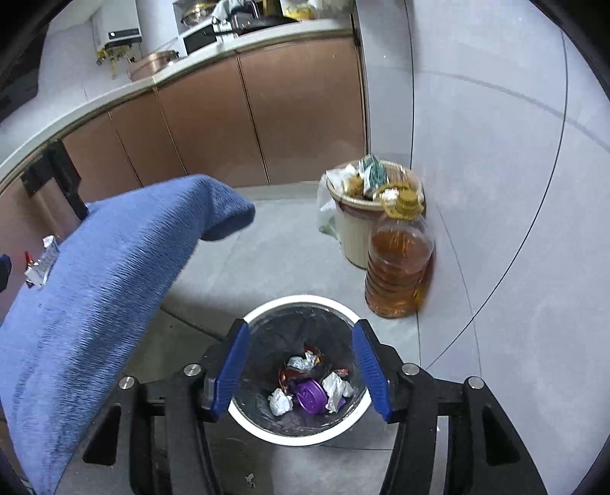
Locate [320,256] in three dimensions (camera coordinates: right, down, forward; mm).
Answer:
(70, -29, 830)

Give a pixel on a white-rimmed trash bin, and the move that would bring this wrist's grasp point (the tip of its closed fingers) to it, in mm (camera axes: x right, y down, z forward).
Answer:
(300, 300), offset (-1, 25, 267)

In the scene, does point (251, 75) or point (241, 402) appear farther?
point (251, 75)

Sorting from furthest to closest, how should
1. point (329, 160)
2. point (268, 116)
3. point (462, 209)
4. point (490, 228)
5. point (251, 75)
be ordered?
1. point (329, 160)
2. point (268, 116)
3. point (251, 75)
4. point (462, 209)
5. point (490, 228)

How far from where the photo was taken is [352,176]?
638 mm

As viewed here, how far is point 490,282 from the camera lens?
23.5 cm

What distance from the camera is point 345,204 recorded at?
0.581m

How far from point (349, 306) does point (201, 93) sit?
1.031 m

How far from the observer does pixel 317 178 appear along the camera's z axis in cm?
99.7

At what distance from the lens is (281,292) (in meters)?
0.750

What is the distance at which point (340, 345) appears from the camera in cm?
42.2

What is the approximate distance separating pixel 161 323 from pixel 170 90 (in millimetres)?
1012

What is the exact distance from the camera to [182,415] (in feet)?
0.167

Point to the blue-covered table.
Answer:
(95, 274)

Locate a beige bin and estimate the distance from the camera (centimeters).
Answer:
(362,228), 60.6 centimeters

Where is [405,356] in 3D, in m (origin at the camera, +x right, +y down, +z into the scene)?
(0.278, 0.243, 0.544)

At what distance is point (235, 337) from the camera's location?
94mm

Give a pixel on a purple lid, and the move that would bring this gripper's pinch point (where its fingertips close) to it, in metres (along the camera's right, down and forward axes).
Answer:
(311, 394), offset (0.019, 0.213, 0.273)

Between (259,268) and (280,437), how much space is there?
63.3 cm

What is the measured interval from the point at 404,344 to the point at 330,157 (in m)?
0.765
